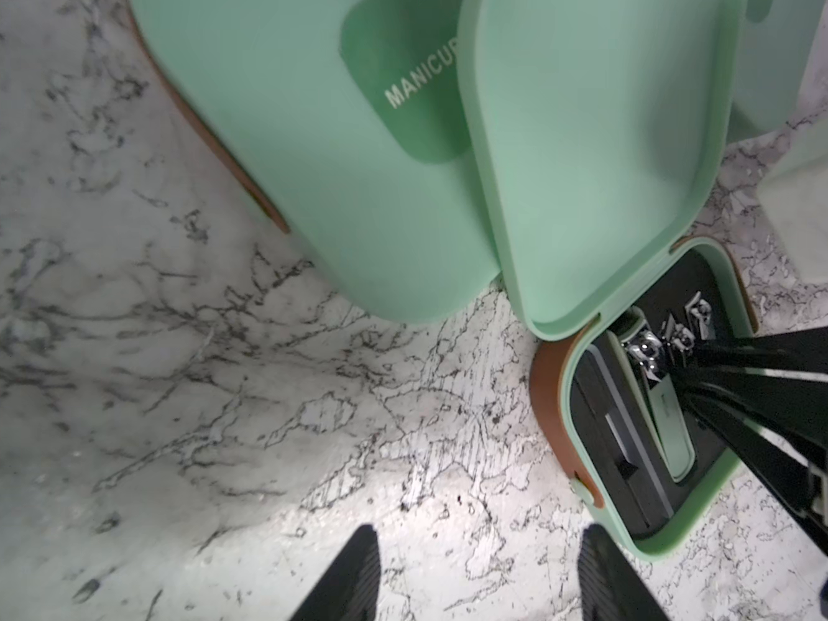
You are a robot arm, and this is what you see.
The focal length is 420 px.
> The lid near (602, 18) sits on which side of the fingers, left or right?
right
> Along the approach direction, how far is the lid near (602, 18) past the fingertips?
about 54 millimeters
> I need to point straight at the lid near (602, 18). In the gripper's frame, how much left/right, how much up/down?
right by 31 millimeters / up by 101 millimeters
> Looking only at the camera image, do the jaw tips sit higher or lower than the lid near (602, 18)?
lower
